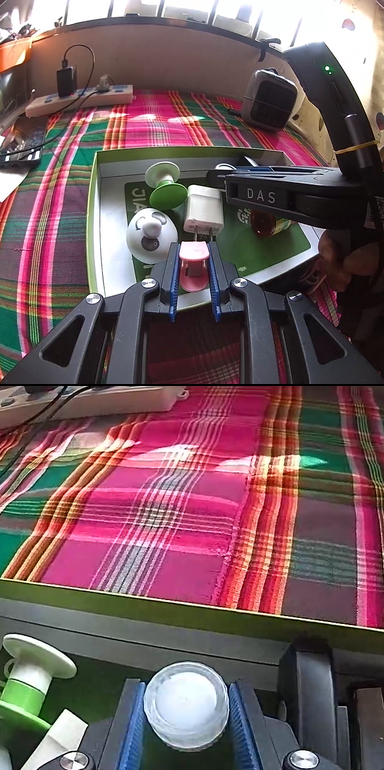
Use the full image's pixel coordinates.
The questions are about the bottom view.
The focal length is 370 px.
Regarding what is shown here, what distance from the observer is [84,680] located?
5.91 inches

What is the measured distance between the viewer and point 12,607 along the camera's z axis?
0.16m

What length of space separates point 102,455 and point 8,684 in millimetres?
199

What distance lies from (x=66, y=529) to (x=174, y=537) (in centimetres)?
7.0

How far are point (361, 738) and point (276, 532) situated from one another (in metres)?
0.12

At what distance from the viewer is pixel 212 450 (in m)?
0.26

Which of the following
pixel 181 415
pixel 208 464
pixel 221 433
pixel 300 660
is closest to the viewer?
pixel 300 660

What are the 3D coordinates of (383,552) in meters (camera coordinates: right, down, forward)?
(0.104, -0.015, 0.181)

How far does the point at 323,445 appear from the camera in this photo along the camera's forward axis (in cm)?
25.3

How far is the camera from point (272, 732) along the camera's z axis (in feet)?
0.29

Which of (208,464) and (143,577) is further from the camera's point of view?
(208,464)

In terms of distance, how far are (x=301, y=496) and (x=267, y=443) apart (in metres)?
0.07

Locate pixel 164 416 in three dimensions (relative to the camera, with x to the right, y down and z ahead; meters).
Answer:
(-0.024, -0.143, 0.303)

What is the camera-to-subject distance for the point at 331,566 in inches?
7.05

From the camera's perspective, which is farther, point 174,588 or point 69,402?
point 69,402

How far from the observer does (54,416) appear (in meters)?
0.33

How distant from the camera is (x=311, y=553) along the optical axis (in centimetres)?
18.6
